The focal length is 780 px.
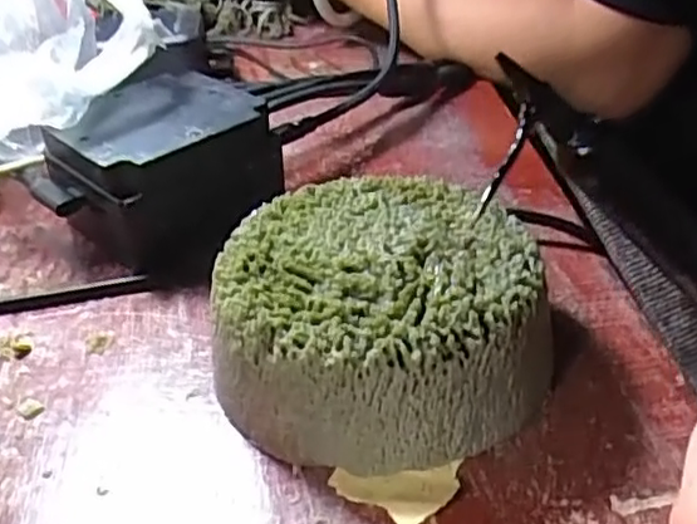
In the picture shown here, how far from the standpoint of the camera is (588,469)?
0.22 metres

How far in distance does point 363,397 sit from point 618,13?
294 millimetres

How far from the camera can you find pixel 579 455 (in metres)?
0.23

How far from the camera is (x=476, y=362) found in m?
0.21

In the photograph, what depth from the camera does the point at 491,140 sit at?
0.40 meters

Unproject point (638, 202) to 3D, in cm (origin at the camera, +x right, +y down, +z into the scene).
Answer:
(21.0, -4.3, 56.4)

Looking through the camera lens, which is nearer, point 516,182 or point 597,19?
point 516,182

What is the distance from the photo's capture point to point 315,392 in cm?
21.4

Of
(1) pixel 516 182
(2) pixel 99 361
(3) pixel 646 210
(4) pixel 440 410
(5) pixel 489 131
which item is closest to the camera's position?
(4) pixel 440 410

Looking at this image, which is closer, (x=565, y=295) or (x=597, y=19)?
(x=565, y=295)

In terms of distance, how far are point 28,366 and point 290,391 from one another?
0.11 meters

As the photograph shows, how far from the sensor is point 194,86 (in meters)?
0.35

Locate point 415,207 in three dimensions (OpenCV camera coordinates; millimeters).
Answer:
(22, -18, 262)

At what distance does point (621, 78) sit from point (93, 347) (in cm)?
31.7

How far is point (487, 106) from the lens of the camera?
441 mm

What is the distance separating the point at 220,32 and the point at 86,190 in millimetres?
271

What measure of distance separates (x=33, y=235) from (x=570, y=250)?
23.6cm

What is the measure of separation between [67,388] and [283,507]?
0.10 metres

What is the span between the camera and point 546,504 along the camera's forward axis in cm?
21.4

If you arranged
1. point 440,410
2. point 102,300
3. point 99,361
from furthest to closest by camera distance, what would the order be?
point 102,300 > point 99,361 > point 440,410

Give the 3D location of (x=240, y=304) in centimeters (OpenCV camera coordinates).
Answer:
(-3.1, 1.2, 22.7)

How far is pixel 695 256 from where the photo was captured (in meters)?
0.62

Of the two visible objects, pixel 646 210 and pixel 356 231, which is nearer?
pixel 356 231
